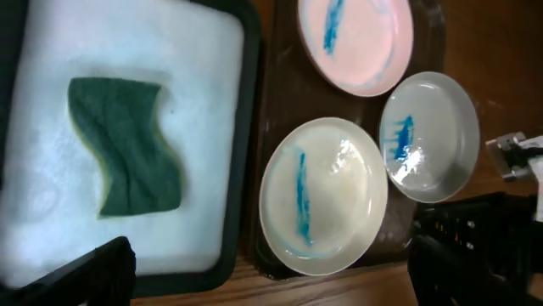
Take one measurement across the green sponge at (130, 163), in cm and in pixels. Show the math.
True size ≈ 11.4 cm
Edge pixels: (110, 78), (142, 214)
Apparent size = √((142 − 110)² + (214 − 78)²) = 140 px
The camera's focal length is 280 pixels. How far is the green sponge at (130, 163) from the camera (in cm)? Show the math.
Depth = focal length × true size ÷ apparent size = 280 × 11.4 ÷ 140 = 22.8 cm
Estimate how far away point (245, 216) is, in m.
0.291
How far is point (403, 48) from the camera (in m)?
0.379
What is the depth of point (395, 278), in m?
0.400
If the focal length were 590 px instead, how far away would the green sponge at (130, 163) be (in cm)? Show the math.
Depth = focal length × true size ÷ apparent size = 590 × 11.4 ÷ 140 = 48.0 cm
